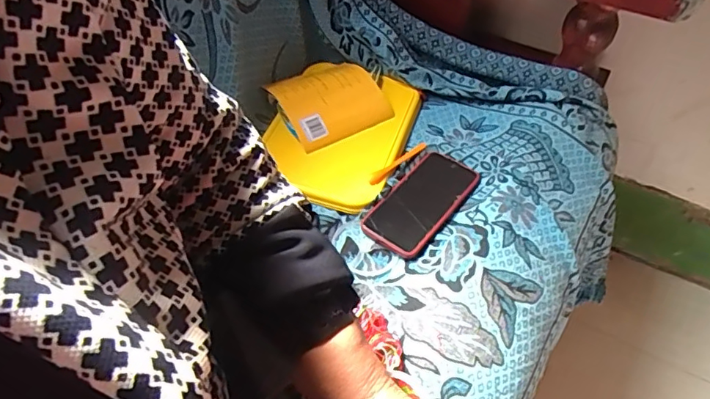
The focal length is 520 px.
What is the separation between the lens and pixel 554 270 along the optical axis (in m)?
0.61

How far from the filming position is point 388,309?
55.5cm

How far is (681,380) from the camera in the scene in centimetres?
95.3

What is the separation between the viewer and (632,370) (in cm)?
97.4

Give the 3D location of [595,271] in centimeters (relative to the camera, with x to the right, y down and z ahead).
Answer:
(36.9, 10.9, 79.2)

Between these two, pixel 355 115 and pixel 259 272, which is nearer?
pixel 259 272

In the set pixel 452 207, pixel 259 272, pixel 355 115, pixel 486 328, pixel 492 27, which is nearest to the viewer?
pixel 259 272

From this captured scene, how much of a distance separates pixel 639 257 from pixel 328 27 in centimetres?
81.2

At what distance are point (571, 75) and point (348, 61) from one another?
0.33 m

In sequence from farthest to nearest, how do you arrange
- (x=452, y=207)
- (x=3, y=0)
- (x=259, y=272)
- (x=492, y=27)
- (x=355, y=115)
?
(x=492, y=27)
(x=355, y=115)
(x=452, y=207)
(x=259, y=272)
(x=3, y=0)

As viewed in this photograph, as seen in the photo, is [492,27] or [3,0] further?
[492,27]

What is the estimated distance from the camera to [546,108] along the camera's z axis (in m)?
0.73

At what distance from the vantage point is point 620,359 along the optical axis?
987mm

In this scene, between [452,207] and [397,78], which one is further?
[397,78]

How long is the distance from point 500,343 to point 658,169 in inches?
22.74

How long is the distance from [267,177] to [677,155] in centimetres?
79.6

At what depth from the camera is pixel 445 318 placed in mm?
529

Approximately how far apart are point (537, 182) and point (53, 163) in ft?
1.89

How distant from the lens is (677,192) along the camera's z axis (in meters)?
0.94

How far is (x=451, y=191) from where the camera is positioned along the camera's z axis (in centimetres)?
92.7

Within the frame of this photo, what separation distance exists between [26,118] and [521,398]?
513 millimetres

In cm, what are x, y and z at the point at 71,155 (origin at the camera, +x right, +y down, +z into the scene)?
(-10.8, -1.7, 19.7)

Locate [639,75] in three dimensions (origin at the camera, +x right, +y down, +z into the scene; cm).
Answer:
(44.7, -19.5, 81.3)
